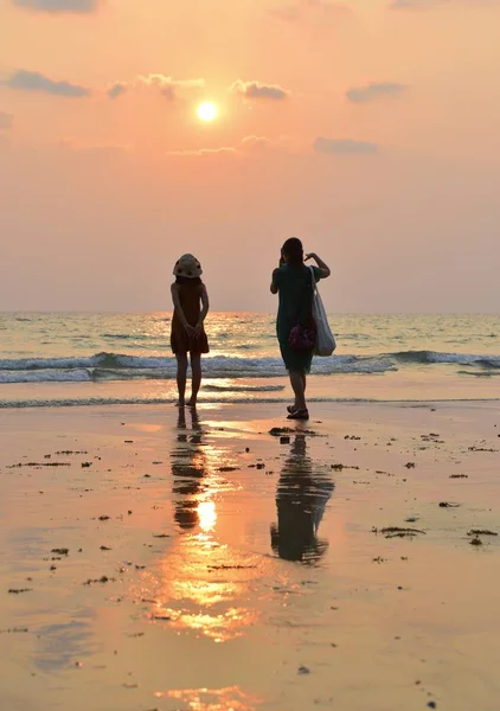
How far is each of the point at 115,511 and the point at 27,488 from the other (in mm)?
1005

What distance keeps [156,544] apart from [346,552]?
0.90 m

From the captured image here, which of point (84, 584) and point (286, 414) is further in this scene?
point (286, 414)

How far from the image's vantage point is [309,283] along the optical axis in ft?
36.6

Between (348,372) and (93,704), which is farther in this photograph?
(348,372)

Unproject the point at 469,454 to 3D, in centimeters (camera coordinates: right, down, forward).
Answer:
(183, 82, 837)

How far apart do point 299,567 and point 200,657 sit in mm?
1201

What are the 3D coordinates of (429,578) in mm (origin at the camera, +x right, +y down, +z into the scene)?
(740, 921, 4145)

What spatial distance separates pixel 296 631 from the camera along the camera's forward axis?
345 centimetres

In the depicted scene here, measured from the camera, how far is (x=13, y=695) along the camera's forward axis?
2.90m

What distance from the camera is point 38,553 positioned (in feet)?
15.0

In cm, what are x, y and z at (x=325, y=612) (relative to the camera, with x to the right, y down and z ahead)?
(27, 94, 367)

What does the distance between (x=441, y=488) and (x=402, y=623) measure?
3.05 meters

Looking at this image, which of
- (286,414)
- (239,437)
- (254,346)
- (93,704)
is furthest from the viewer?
(254,346)

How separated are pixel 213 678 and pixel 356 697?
0.44 meters

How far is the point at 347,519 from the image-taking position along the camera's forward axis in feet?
17.8

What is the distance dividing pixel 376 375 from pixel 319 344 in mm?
10143

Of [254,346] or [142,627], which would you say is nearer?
[142,627]

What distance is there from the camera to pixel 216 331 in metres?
55.8

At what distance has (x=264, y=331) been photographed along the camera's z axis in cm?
5531

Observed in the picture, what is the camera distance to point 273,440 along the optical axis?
9.39 meters

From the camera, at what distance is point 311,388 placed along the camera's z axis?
55.6 feet

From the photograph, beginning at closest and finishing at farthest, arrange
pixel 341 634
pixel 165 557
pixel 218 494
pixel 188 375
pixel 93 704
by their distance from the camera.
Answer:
pixel 93 704 < pixel 341 634 < pixel 165 557 < pixel 218 494 < pixel 188 375
